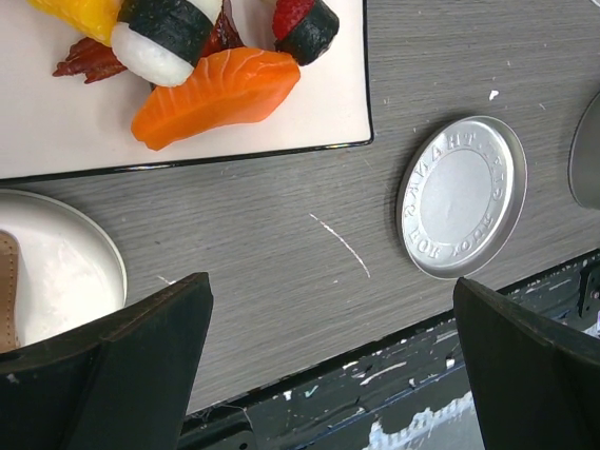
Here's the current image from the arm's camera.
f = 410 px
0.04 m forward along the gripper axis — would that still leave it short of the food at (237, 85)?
yes
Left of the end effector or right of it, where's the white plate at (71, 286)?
left
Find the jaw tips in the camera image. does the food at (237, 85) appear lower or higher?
higher
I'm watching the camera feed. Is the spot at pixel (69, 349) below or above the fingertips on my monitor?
below
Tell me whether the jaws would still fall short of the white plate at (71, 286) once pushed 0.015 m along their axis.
yes
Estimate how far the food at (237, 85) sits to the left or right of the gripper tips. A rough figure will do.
left 0.04 m
